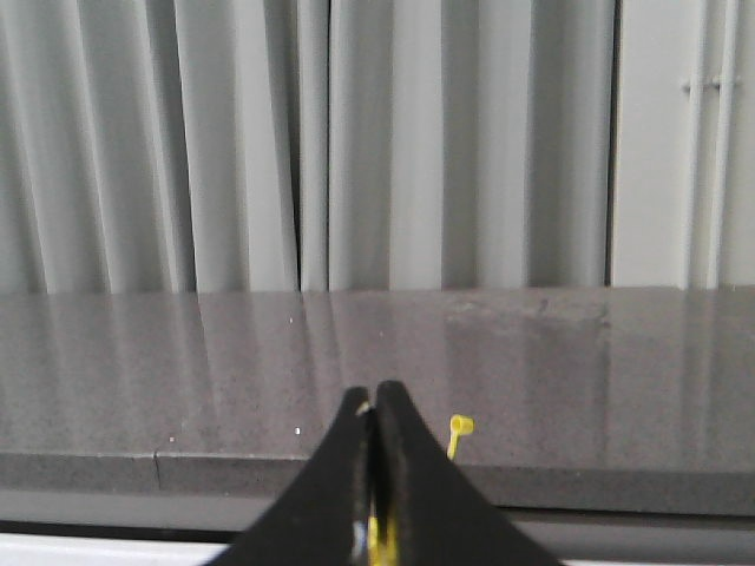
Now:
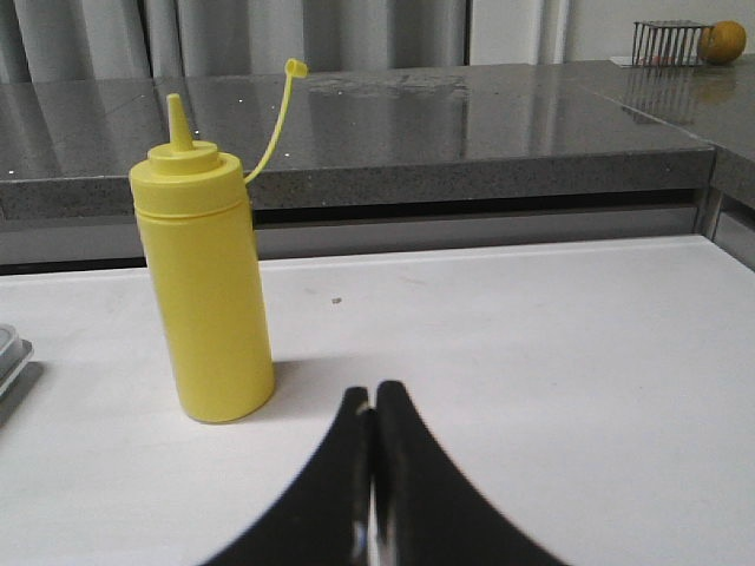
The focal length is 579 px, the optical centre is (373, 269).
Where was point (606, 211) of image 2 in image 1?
out of view
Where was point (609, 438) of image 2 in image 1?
out of view
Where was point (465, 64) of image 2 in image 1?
[607, 282]
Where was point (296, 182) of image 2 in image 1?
hidden
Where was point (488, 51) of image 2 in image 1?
[632, 271]
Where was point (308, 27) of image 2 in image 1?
[446, 248]
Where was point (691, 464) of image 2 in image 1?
out of view
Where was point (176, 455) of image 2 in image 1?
out of view
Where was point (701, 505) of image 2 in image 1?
out of view
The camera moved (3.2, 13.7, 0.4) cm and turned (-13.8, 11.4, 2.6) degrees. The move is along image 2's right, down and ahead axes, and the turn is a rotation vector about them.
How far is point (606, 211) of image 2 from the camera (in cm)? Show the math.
Match in image 1: out of view, so can't triangulate
Estimated depth ≈ 59.7 cm
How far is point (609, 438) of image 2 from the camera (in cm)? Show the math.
Match in image 1: out of view, so can't triangulate
Estimated depth ≈ 36.1 cm
